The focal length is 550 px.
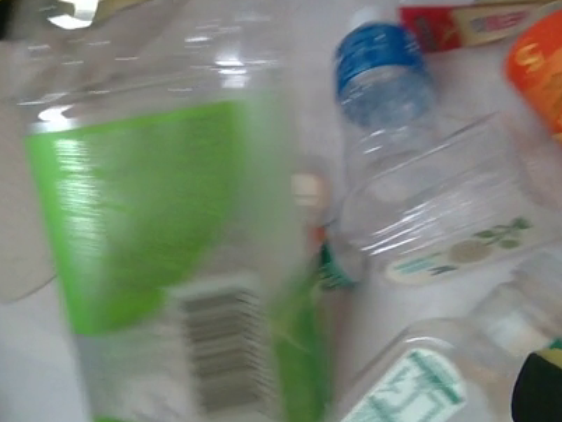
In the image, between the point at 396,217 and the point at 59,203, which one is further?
the point at 396,217

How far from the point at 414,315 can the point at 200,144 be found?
0.254m

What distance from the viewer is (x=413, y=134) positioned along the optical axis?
1.092ft

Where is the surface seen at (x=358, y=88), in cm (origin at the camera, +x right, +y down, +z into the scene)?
(5.0, -8.0, 36.0)

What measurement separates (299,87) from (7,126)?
0.252 m

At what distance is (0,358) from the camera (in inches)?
19.94

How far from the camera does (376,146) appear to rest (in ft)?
1.113

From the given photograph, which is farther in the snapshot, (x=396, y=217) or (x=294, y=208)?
(x=396, y=217)

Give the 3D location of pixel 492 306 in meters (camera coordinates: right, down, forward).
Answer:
(0.099, 0.044, 0.268)

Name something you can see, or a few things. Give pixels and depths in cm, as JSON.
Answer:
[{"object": "green-labelled bottle", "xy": [162, 220], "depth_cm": 10.1}]

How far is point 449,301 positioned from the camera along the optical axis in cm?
32.0

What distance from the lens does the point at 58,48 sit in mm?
103

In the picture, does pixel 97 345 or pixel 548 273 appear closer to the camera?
pixel 97 345

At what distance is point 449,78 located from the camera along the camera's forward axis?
398 millimetres

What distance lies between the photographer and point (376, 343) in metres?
0.329

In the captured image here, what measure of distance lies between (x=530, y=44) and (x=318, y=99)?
188 mm

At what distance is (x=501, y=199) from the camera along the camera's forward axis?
0.908ft

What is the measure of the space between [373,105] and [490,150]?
0.299 feet
